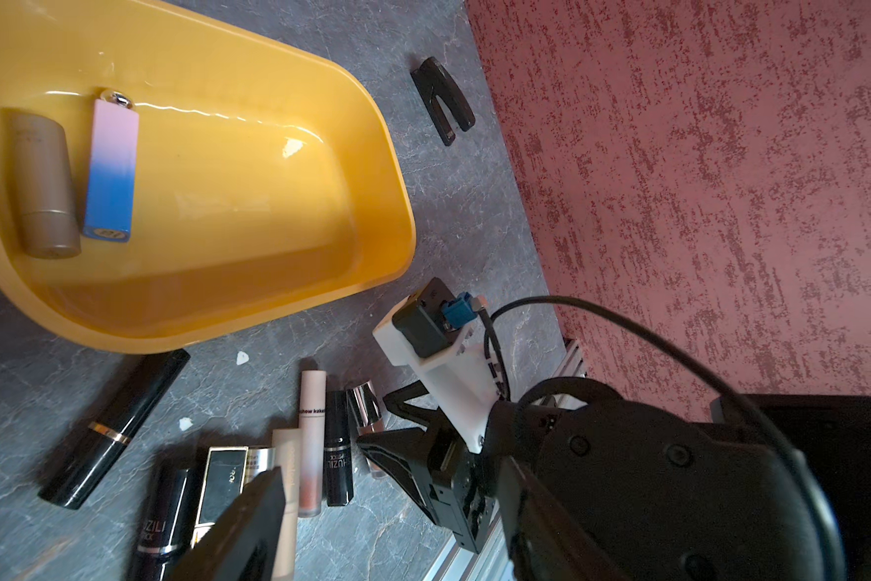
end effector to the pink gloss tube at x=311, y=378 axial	13.4 cm
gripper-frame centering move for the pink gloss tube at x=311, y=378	left: 6.0 cm / down: 7.7 cm
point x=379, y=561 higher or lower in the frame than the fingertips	lower
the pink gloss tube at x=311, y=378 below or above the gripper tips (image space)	above
